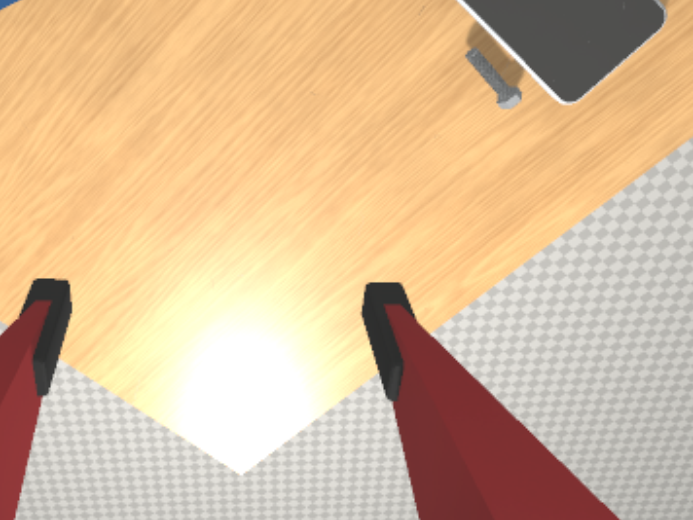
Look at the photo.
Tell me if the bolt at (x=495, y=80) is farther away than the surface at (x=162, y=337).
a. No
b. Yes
a
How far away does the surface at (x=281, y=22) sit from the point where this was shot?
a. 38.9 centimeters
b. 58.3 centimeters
a
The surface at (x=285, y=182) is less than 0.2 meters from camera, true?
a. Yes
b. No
b
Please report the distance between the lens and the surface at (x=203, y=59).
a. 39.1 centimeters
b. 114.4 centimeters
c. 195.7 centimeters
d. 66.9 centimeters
a
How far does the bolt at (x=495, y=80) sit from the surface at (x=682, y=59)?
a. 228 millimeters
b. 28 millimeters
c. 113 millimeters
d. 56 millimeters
c
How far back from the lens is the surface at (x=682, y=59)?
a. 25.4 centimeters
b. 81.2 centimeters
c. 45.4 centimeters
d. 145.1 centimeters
c
